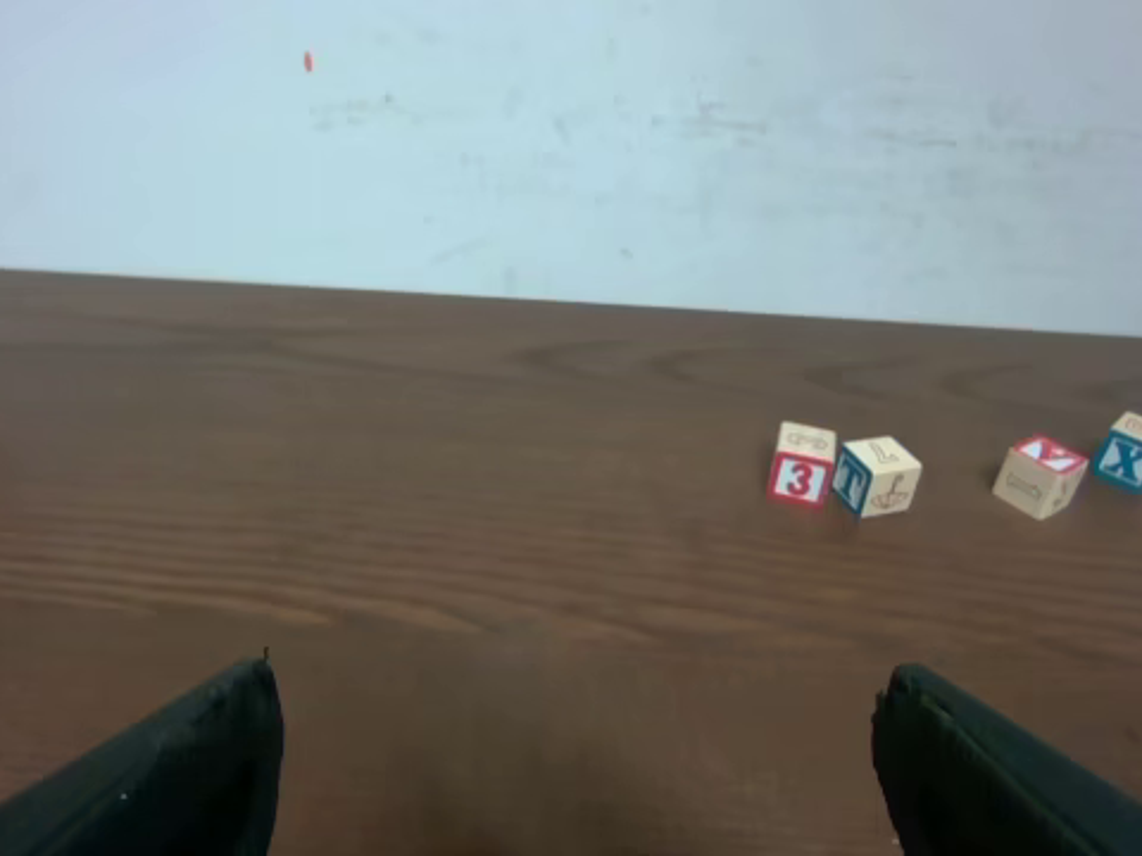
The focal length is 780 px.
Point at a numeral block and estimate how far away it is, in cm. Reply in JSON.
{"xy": [1043, 467], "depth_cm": 39.7}
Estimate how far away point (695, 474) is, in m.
0.427
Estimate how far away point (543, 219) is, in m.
0.579
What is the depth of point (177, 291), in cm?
60.3
